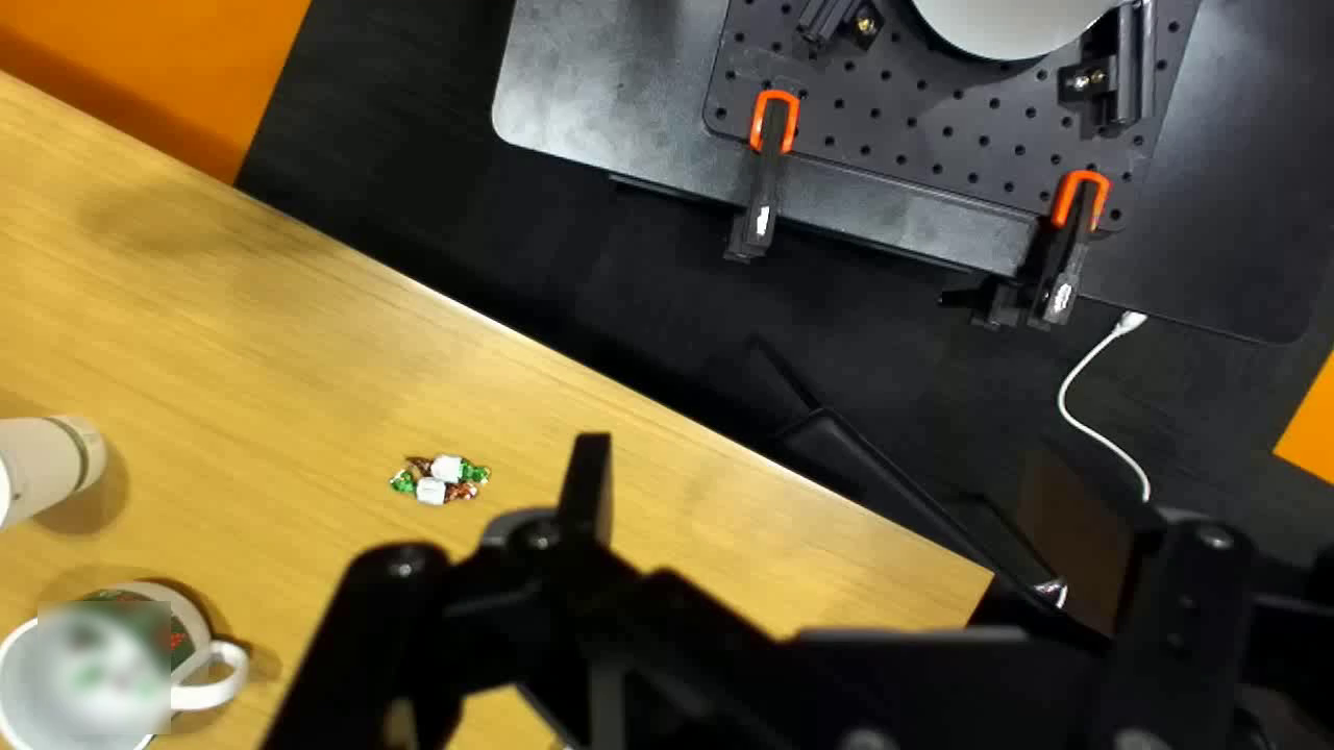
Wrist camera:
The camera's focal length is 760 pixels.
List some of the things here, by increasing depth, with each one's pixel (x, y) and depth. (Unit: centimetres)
white cup: [44, 461]; 53.8 cm
black orange clamp: [773, 126]; 54.3 cm
black perforated board: [903, 107]; 55.4 cm
black orange clamp: [1043, 293]; 56.2 cm
white mug: [101, 671]; 59.8 cm

